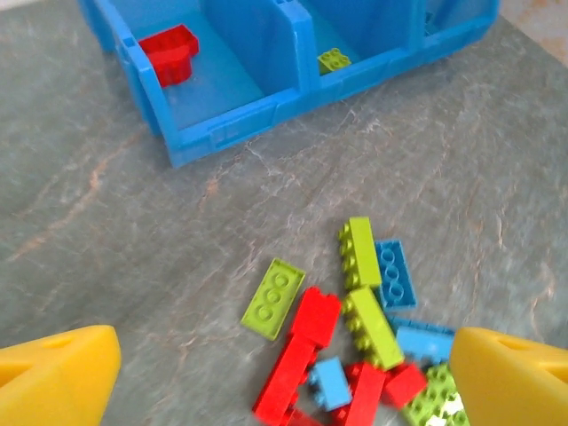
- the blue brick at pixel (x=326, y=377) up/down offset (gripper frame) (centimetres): down 15.2
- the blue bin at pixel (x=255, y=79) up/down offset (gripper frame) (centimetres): up 3.6
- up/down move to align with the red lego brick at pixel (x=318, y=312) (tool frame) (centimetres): down 12.2
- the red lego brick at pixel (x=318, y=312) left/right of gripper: right
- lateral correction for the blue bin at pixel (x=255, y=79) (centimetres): left 3.6
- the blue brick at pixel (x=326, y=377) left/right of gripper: right
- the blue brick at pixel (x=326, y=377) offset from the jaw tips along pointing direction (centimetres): 11.2
